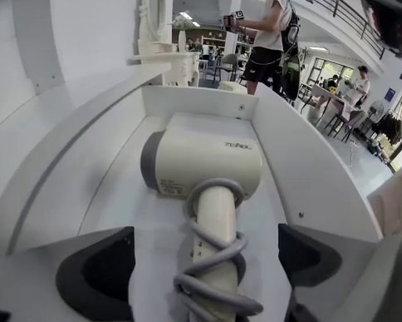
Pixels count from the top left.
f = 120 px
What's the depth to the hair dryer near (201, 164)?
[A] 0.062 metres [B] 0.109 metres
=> B
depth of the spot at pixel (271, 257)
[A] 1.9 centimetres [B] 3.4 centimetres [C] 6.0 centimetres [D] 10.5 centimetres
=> D
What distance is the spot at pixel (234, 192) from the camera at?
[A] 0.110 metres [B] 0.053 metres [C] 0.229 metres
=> A
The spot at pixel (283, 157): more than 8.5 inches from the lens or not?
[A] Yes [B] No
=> B
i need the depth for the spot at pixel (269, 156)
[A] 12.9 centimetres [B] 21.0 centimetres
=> B
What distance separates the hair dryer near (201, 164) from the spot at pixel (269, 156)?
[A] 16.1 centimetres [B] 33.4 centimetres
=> A
